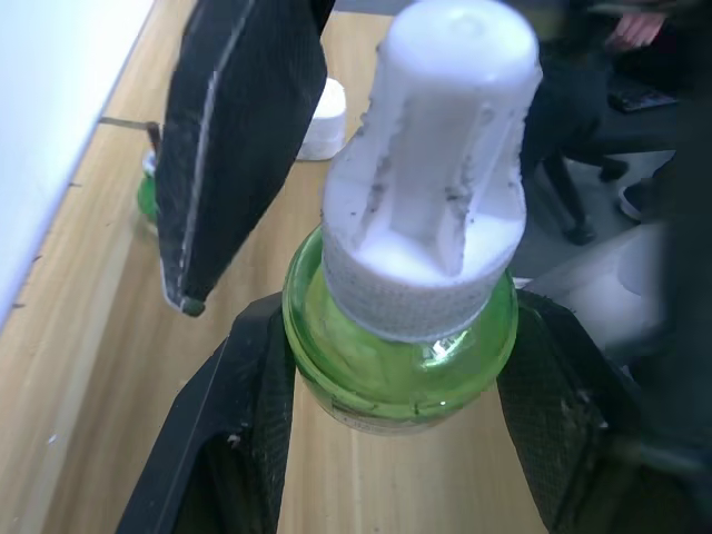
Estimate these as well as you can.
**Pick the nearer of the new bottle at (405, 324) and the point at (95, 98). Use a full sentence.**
Of the new bottle at (405, 324) and the point at (95, 98), the camera is closer to the new bottle at (405, 324).

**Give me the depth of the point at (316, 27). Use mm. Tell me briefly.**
The depth of the point at (316, 27) is 80 mm.

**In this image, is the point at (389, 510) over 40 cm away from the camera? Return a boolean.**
false

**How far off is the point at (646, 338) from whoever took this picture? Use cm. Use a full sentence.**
The point at (646, 338) lies at roughly 32.8 cm from the camera.

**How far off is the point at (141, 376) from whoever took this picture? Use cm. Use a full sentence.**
In camera coordinates, the point at (141, 376) has a depth of 23.4 cm.

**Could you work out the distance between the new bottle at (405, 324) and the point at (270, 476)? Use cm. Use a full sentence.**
As the crow flies, the new bottle at (405, 324) to the point at (270, 476) is 3.1 cm.

